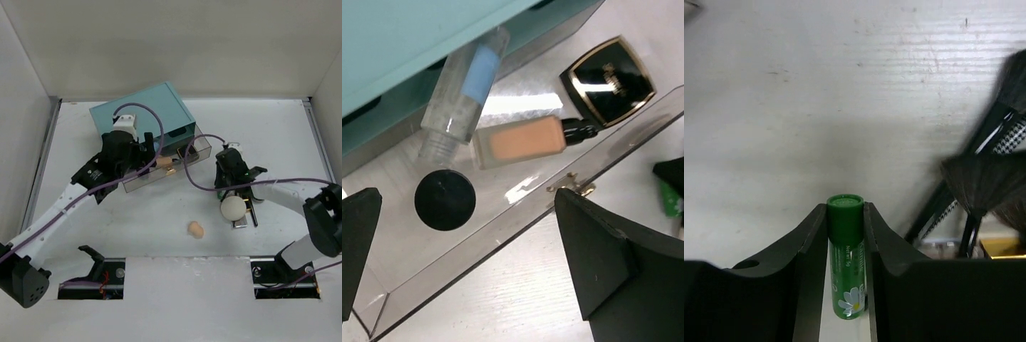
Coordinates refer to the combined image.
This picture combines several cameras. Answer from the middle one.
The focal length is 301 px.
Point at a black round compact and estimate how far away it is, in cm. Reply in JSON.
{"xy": [445, 199], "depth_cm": 21.9}
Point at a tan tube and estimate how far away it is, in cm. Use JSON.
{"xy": [524, 142], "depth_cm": 23.3}
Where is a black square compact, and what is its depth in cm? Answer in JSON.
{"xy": [608, 80], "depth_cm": 25.6}
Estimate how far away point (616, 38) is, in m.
0.261
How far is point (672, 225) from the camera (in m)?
0.368
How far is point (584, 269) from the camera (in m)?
0.112
